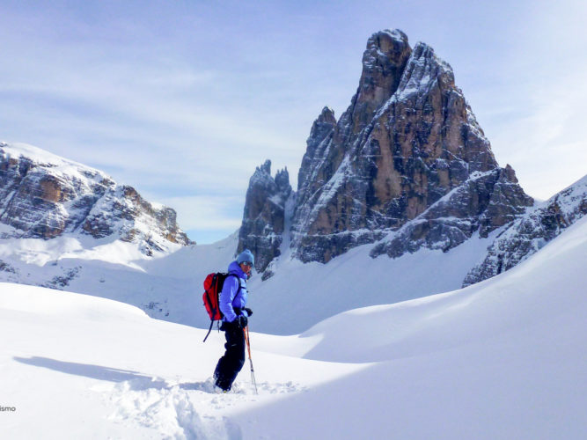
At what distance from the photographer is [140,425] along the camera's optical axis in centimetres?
473

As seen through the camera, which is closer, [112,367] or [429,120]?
[112,367]

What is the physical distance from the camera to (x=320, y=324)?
29079 millimetres

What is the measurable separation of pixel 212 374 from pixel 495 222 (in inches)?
2666

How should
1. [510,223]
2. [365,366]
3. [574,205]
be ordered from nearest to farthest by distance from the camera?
[365,366], [574,205], [510,223]

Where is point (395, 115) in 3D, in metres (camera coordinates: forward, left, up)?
(78.74, -19.44, 19.91)

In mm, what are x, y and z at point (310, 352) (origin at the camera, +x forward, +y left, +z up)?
(21596, -872, -6994)

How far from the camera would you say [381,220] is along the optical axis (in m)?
79.0

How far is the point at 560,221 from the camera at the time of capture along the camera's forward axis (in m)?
45.6

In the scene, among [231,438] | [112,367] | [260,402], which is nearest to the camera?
[231,438]

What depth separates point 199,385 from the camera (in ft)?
22.3

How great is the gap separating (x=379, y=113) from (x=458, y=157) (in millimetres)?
16977

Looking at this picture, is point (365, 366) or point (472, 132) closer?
point (365, 366)

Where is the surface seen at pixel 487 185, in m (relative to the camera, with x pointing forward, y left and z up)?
(72.41, -33.81, 6.05)

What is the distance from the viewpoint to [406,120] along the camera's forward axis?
77994mm

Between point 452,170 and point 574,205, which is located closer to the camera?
point 574,205

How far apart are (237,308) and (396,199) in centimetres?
7336

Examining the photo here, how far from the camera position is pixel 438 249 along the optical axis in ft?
226

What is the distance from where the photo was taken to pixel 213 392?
6.55 m

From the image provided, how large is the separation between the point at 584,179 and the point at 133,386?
49656 millimetres

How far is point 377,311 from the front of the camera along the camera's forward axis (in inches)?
920

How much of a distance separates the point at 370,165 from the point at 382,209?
8.71m

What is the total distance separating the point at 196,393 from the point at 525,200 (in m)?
73.6
